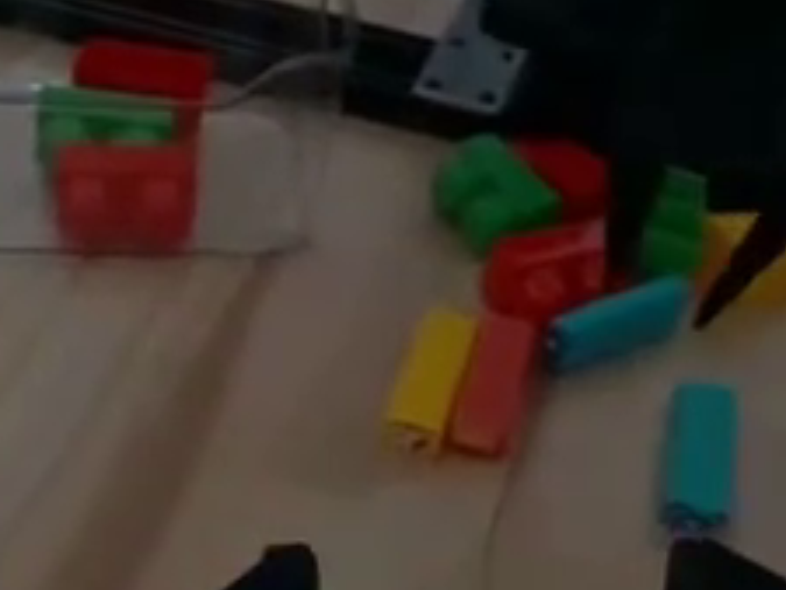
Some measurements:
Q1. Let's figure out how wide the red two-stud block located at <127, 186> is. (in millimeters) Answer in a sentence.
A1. My estimate is 61 mm.

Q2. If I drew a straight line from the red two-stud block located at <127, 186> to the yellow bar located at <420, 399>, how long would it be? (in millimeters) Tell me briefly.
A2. Just about 171 mm.

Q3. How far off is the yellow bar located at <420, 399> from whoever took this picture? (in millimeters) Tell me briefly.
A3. Roughly 458 mm from the viewpoint.

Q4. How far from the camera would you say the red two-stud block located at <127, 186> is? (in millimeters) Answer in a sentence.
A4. It's about 510 mm away.

